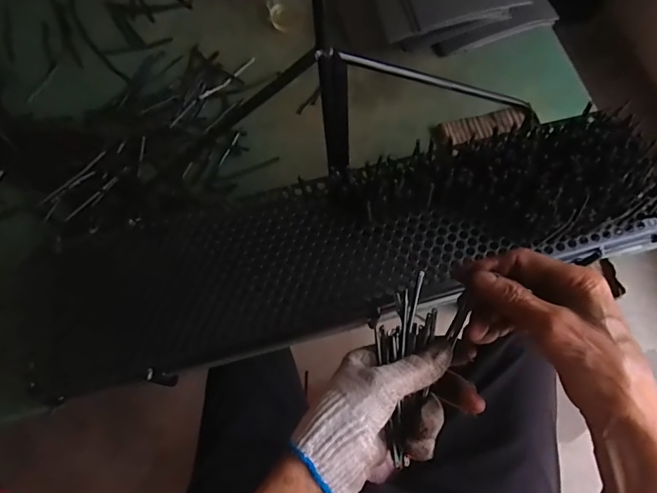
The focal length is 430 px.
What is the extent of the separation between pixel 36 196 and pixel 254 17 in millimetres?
366

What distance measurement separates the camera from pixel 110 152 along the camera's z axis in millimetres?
514

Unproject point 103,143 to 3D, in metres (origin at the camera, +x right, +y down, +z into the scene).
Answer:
(-0.265, -0.122, 0.519)

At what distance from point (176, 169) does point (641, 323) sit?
3.789ft

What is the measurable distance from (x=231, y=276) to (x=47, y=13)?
50.4 cm

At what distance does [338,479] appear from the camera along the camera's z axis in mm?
272

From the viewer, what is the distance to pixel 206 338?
0.376 metres

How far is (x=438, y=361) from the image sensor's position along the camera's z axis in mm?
302

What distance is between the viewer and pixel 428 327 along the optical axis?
1.067 ft

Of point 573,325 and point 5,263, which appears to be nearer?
point 573,325

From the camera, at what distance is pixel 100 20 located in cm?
60.8

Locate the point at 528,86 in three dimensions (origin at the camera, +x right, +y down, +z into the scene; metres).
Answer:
(0.261, -0.208, 0.548)

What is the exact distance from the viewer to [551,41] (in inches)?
22.33

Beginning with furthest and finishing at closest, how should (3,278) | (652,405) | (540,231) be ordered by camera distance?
(3,278), (540,231), (652,405)

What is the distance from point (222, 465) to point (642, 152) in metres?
0.541

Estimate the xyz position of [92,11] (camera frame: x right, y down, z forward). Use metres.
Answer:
(-0.327, -0.326, 0.612)

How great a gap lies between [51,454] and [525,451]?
951 millimetres

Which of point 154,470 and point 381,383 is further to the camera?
point 154,470

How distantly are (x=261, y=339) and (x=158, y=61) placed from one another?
1.391ft

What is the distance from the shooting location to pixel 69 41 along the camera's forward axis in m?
0.596

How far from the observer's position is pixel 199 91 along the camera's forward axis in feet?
1.861

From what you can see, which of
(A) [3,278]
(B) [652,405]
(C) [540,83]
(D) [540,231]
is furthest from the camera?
(C) [540,83]

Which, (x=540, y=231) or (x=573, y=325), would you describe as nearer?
(x=573, y=325)
